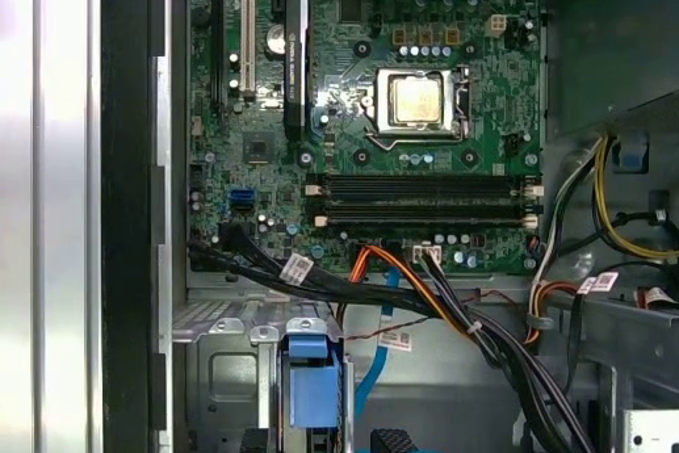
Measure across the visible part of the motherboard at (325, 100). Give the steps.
Physical size ≈ 24.6 cm
Opposite edges: (191, 100), (540, 102)
Size in pixels = √((540 − 191)² + (102 − 100)²) = 349 px
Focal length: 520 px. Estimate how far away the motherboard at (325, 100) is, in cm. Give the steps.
Depth = focal length × physical size ÷ size in pixels = 520 × 24.6 ÷ 349 = 36.7 cm
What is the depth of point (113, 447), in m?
0.209
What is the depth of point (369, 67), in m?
0.364
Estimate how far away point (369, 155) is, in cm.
36.4
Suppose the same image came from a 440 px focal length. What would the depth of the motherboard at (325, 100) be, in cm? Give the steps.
Depth = focal length × physical size ÷ size in pixels = 440 × 24.6 ÷ 349 = 31.0 cm
